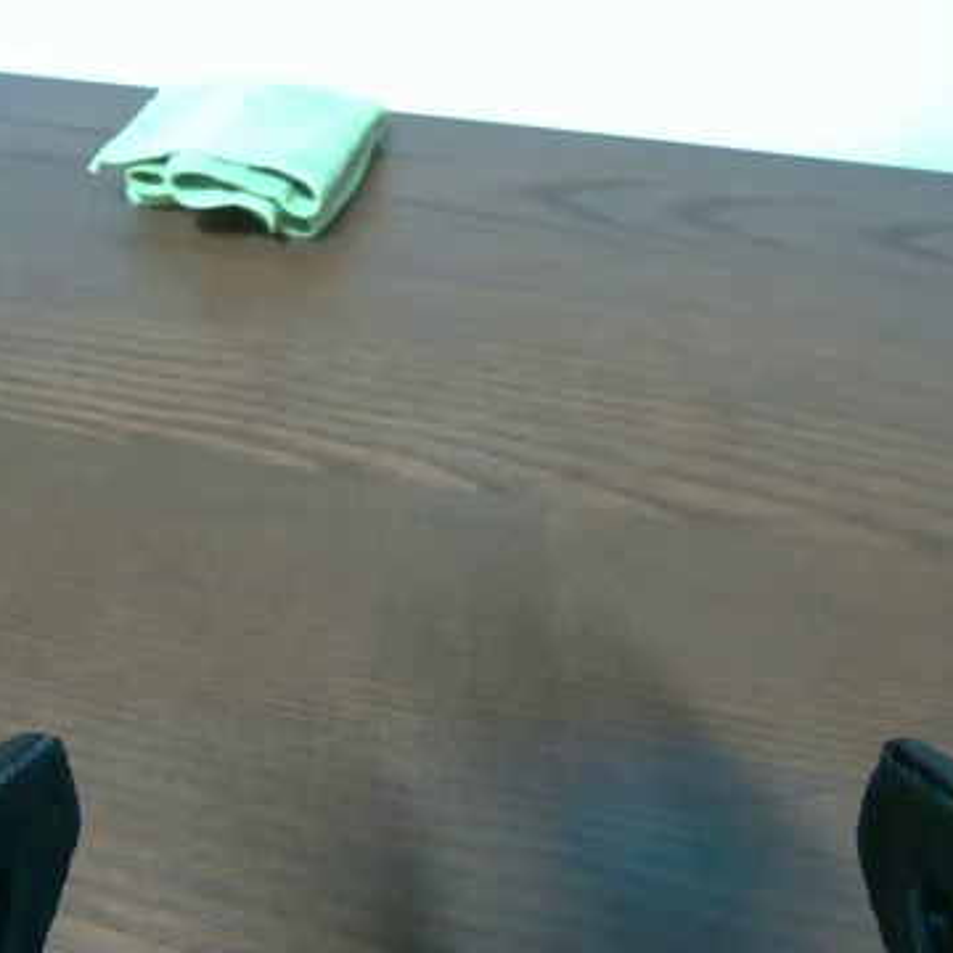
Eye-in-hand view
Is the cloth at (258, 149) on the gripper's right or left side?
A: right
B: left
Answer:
B
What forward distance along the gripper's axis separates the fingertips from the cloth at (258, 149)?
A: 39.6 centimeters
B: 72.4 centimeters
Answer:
A
